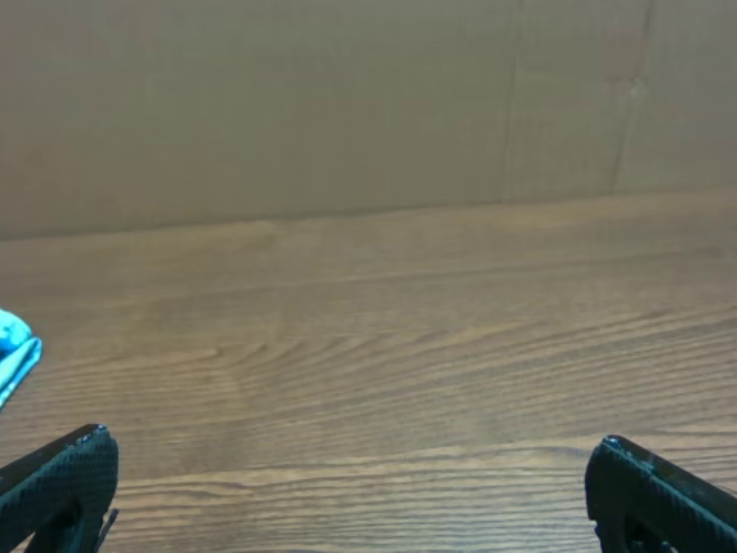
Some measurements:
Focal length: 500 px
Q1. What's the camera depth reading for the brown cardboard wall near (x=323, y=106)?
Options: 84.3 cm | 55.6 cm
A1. 55.6 cm

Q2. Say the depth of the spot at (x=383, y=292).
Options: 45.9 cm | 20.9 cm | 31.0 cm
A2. 45.9 cm

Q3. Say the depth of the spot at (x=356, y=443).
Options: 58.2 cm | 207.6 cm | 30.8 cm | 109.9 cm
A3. 30.8 cm

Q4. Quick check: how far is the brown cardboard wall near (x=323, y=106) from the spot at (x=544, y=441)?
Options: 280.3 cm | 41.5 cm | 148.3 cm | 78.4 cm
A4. 41.5 cm

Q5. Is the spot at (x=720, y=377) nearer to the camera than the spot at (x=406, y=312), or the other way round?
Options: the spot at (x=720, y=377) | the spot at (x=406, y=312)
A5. the spot at (x=720, y=377)

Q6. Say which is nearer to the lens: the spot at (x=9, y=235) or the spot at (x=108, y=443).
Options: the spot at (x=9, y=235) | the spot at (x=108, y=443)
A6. the spot at (x=108, y=443)

